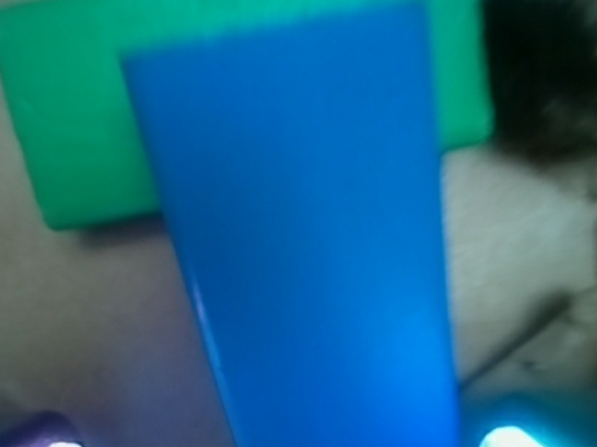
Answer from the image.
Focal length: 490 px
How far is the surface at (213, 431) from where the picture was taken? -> Around 7.3 cm
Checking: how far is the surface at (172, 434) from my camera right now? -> Around 7.3 cm
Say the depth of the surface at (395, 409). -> Around 5.9 cm
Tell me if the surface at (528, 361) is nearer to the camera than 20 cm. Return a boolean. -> True
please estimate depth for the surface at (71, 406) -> Around 7.1 cm
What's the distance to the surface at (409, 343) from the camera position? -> Around 5.7 cm
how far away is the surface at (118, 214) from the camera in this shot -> Around 6.1 cm
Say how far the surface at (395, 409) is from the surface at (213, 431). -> Around 3.1 cm
